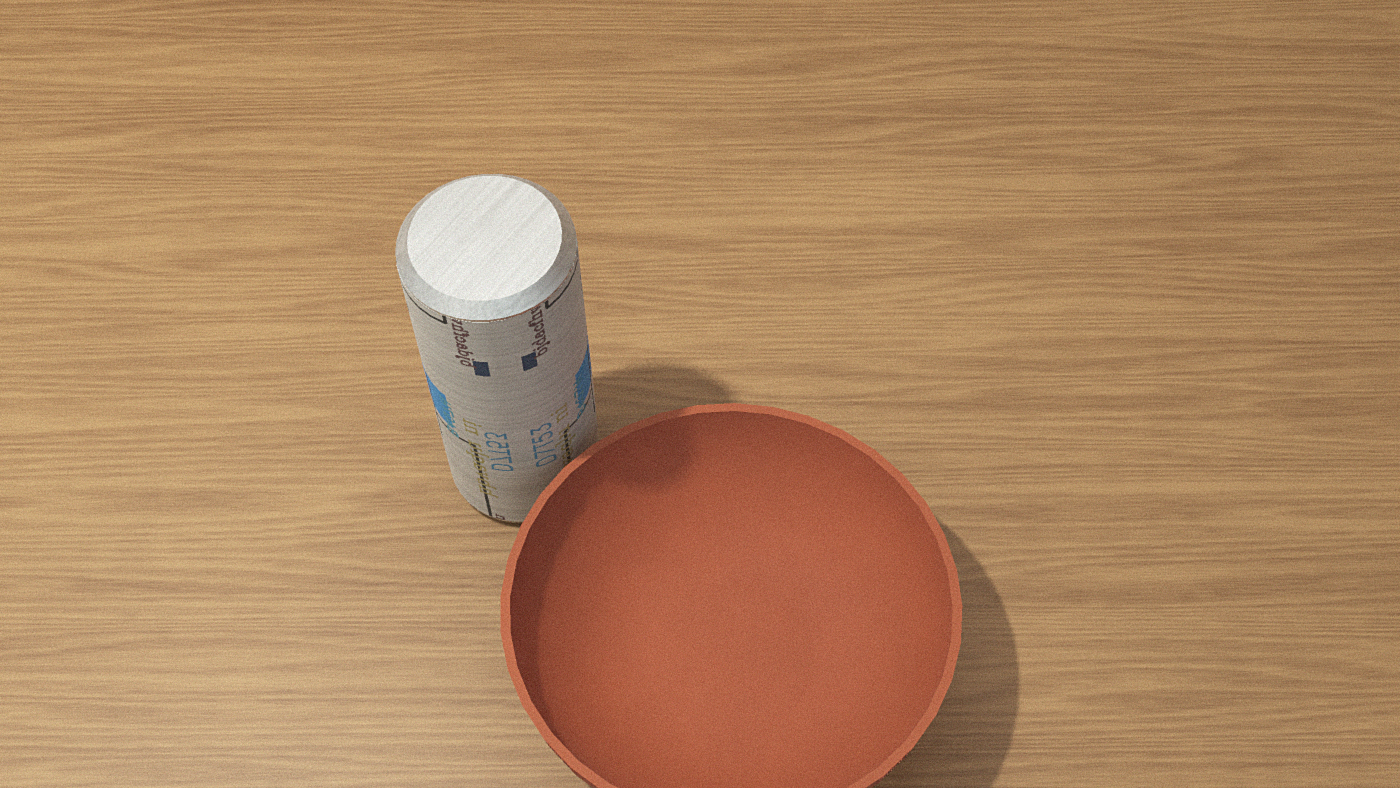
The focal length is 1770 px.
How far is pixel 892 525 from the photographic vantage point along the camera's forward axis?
22.86 inches

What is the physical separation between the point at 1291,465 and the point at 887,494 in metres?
0.155

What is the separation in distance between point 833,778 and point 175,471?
258 millimetres

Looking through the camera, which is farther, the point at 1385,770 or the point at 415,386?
the point at 415,386

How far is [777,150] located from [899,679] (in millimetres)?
234

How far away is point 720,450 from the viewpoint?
23.48 inches

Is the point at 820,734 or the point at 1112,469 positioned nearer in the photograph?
the point at 820,734

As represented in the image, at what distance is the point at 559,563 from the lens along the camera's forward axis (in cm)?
58.0

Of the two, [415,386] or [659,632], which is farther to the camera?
[415,386]

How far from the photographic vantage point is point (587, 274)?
26.36 inches

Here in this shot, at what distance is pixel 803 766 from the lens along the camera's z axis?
558mm

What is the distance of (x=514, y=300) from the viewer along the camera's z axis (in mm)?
503

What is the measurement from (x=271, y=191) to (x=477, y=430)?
188 millimetres

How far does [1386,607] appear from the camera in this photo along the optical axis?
596 millimetres

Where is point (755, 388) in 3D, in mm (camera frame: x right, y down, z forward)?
(20, -2, 643)

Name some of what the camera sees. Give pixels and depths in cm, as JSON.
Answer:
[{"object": "can", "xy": [500, 335], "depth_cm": 51.0}]

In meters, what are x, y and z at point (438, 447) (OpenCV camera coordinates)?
(-0.093, 0.019, 0.631)

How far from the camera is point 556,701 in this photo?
55.7 cm
